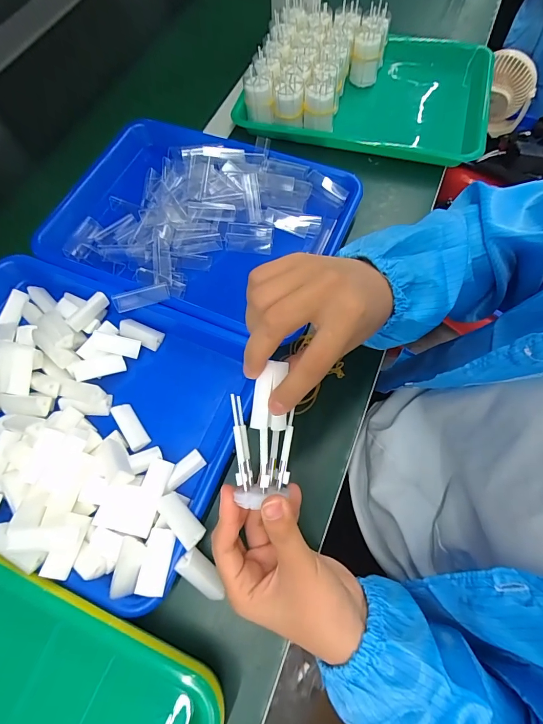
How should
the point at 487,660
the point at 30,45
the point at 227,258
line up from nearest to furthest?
the point at 487,660 < the point at 227,258 < the point at 30,45

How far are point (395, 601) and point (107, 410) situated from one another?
29.1 cm

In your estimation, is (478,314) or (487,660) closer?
(487,660)

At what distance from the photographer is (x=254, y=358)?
22.1 centimetres

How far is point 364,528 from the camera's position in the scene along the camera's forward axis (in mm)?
417

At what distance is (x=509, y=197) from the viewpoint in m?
0.32

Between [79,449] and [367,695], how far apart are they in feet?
0.88

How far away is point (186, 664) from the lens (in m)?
0.26

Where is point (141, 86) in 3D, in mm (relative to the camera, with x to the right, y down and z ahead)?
(-310, -657, 858)

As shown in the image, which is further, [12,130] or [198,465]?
[12,130]

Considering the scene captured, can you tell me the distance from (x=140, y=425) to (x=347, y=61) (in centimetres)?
53.2

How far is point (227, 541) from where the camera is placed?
0.25m

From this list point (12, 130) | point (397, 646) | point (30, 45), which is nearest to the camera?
point (397, 646)

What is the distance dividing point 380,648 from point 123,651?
0.17 m

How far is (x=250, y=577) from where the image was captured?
248 mm

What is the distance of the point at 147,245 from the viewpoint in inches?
16.33

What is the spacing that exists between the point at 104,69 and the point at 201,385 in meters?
0.87

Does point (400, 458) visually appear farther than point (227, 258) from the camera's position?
No

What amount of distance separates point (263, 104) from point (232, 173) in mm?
126

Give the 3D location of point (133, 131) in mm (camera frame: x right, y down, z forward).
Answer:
(-183, -308, 480)

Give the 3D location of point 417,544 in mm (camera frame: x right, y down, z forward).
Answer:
(144, 180, 361)

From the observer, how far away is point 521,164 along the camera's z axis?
2.836ft

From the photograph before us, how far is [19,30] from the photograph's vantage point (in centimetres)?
72.7
